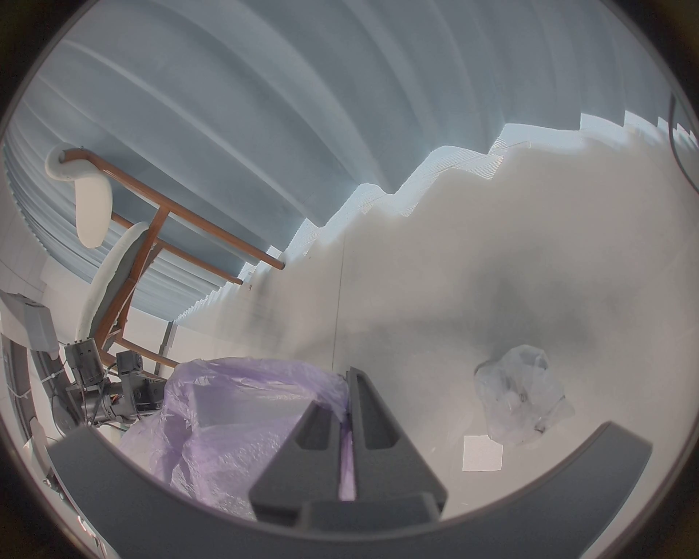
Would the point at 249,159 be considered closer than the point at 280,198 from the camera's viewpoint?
Yes

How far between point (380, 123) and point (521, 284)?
34.7 cm

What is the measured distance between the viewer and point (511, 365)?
133mm

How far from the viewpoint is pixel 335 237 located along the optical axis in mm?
506

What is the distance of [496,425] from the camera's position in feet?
0.42

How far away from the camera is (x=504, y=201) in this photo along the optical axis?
25.6 cm

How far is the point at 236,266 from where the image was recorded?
0.77m

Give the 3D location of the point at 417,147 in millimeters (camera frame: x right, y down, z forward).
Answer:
(148, -288, 344)

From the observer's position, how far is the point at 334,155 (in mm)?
400

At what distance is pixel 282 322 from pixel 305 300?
9.7 centimetres

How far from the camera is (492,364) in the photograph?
18.1cm

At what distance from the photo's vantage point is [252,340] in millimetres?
547

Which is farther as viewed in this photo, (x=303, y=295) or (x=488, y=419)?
(x=303, y=295)

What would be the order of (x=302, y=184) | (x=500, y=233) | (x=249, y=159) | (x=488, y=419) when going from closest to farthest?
(x=488, y=419), (x=500, y=233), (x=249, y=159), (x=302, y=184)

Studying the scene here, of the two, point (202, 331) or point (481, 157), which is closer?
point (481, 157)

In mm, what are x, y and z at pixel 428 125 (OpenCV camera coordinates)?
(168, -327, 312)

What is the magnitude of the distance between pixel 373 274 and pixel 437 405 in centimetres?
24.8

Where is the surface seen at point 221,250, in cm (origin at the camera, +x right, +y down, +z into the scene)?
(-53.1, -12.5, 69.1)

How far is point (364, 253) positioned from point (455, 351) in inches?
10.49

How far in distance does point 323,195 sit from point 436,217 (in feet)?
0.89

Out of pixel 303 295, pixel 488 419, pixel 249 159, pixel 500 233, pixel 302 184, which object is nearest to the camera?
pixel 488 419

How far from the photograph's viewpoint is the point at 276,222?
53.5 centimetres

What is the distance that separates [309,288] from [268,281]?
250 mm
